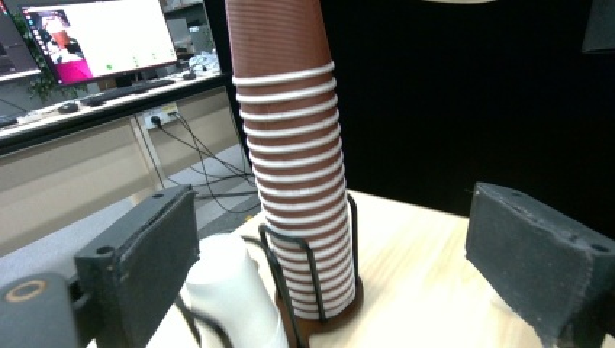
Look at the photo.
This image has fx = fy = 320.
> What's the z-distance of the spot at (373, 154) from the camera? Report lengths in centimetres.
Maybe 85.9 centimetres.
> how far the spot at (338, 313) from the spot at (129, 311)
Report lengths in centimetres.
Around 31.3 centimetres.
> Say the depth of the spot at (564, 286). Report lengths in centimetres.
I'd estimate 6.3 centimetres.
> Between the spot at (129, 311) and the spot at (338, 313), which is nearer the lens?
The closer one is the spot at (129, 311).
